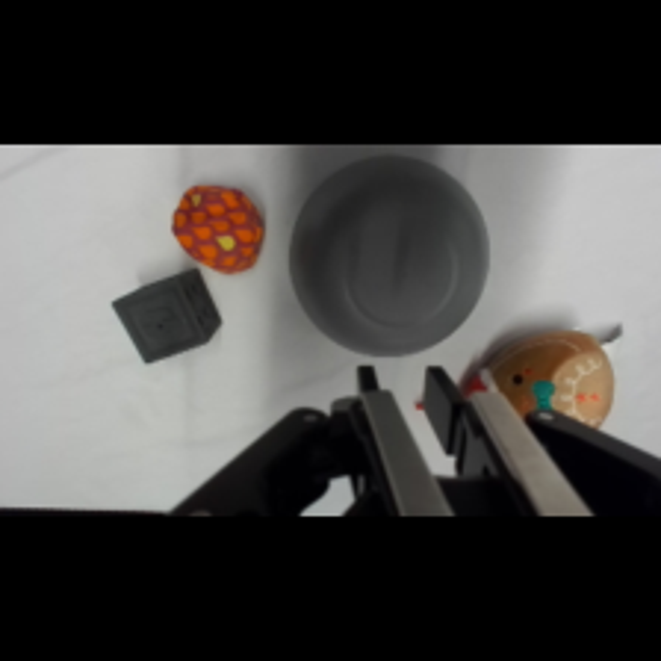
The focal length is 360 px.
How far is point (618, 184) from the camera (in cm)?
31.5
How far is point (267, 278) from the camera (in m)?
0.325
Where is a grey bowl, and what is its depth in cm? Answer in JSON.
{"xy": [388, 255], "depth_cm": 26.2}
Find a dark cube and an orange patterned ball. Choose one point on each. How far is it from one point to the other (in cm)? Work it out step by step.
Dark cube: pixel (166, 314), depth ~ 28.1 cm
Orange patterned ball: pixel (219, 228), depth ~ 26.7 cm
Gap in the image plane ~ 7.8 cm
Depth gap = 28.1 - 26.7 = 1.4 cm
Total distance = sqrt(gap in the image plane**2 + depth gap**2) = sqrt(7.8**2 + 1.4**2) = 7.9 cm
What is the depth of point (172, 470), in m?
0.385
